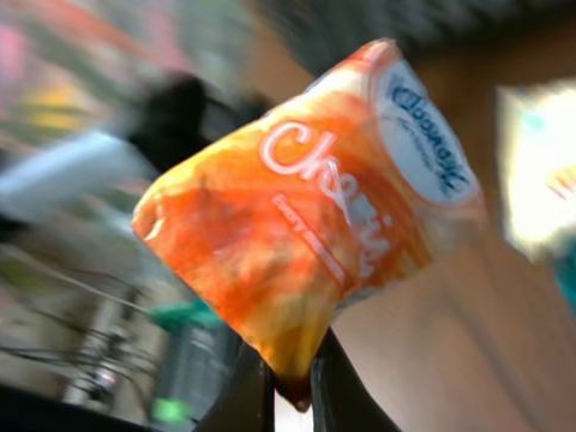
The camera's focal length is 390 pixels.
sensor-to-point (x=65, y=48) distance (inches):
32
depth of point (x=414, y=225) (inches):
4
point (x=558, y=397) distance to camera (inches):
9
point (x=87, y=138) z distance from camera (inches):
13
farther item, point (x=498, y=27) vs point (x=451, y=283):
point (x=498, y=27)
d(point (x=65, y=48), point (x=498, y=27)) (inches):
32
